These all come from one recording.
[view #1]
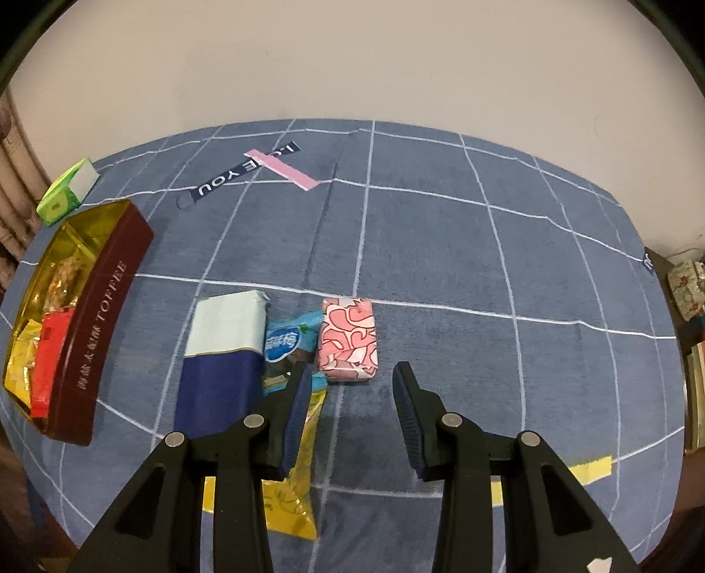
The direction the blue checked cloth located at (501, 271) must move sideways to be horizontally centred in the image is left.
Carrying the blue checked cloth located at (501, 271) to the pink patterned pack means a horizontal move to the left in the frame.
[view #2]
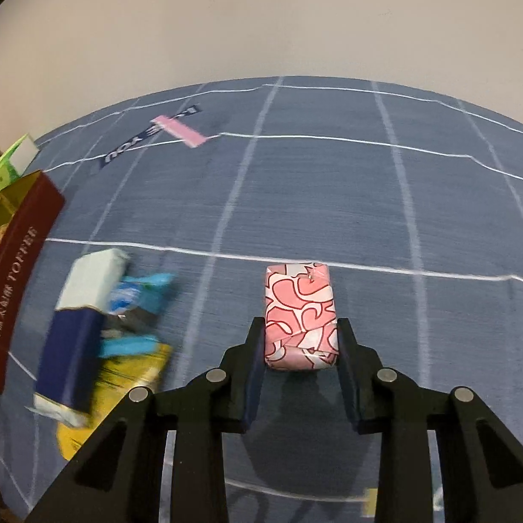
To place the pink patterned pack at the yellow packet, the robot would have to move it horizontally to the left in the image.
